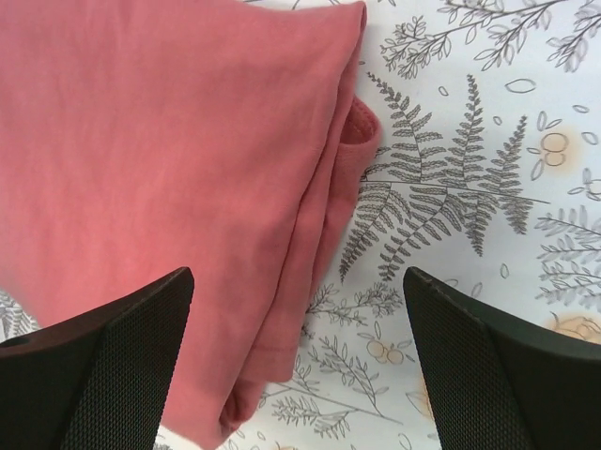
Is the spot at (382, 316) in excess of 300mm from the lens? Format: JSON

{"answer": false}

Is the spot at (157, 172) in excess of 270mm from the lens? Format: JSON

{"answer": false}

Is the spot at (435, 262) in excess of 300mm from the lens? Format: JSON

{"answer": false}

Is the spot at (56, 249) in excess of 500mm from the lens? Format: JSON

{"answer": false}

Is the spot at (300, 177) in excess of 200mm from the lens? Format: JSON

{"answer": false}

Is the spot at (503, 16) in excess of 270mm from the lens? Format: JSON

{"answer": false}

